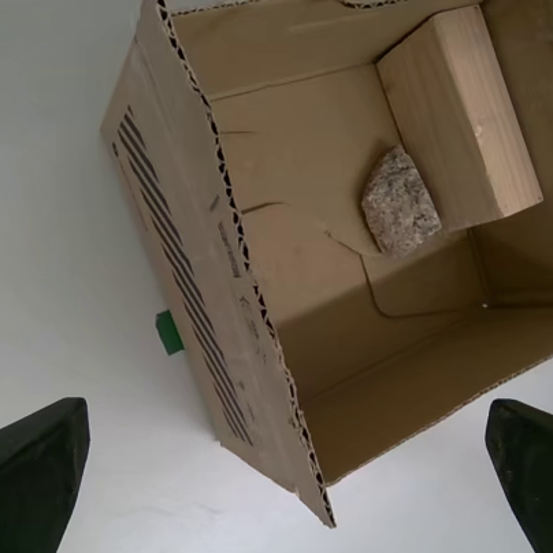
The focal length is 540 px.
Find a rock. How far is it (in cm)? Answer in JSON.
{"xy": [397, 204], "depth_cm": 34.0}
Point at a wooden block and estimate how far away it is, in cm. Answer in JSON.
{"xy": [446, 92], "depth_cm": 31.8}
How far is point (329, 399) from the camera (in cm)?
33.9
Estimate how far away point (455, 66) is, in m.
0.309
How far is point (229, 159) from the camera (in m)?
0.324
